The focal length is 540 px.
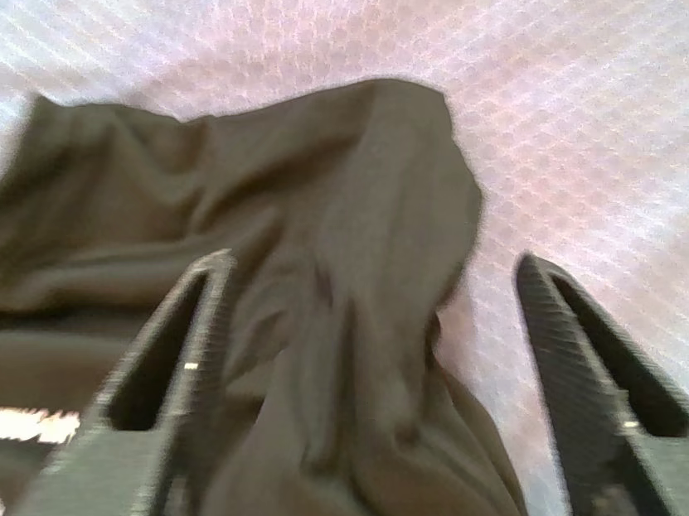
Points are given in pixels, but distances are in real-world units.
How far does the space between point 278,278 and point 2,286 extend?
9.5 cm

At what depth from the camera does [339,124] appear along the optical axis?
187mm

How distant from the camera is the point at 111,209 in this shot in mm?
192

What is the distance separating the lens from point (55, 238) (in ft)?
0.61

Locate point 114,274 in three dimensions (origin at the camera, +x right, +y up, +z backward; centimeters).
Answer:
(-8.0, -0.6, -18.4)

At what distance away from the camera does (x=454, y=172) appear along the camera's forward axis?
18.3cm

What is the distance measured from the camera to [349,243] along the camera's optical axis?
182 millimetres

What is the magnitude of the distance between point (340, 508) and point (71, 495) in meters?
0.12

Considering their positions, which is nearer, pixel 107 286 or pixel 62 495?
pixel 62 495

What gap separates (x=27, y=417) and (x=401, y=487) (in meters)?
0.13

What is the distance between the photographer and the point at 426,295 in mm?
179

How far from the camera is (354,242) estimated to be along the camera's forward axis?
0.18 m

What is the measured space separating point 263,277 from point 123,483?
0.13 metres

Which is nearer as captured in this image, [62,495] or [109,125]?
[62,495]

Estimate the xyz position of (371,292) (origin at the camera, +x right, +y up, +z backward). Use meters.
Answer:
(0.009, -0.012, -0.180)

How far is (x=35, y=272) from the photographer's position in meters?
0.18

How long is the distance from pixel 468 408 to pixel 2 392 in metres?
0.16

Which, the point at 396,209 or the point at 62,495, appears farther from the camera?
the point at 396,209

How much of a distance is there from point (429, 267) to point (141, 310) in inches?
4.01

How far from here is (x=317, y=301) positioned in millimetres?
189

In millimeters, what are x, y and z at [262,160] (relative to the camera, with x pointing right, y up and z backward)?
(-29, 34, -189)
